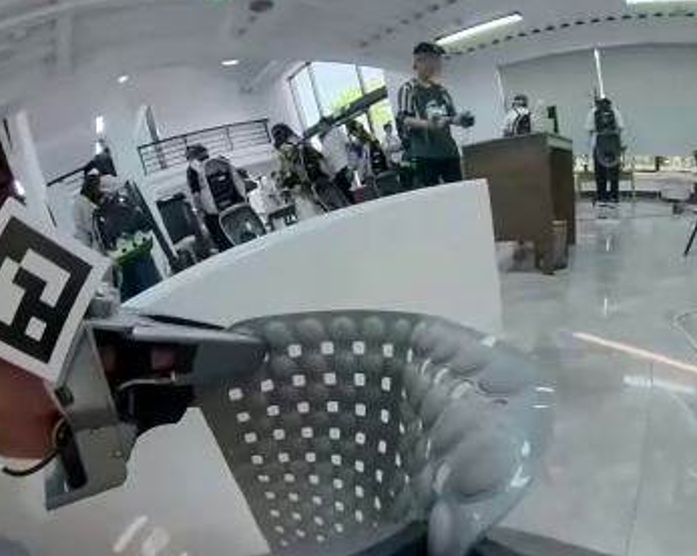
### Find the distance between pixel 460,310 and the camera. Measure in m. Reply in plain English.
The estimated depth of pixel 460,310 from the camera is 0.745 m.

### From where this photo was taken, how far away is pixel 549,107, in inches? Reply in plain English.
Seen from the camera, pixel 549,107 lies at a depth of 60.6 in.

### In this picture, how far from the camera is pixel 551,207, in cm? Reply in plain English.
From the viewpoint of this photo, pixel 551,207 is 138.5 cm away.

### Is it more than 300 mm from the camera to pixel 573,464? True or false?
True

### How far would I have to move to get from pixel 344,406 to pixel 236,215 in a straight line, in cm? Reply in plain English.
Straight-line distance, pixel 344,406 to pixel 236,215: 267.6 cm.

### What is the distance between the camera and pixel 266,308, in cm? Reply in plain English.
The distance between the lens and pixel 266,308 is 42.0 cm.

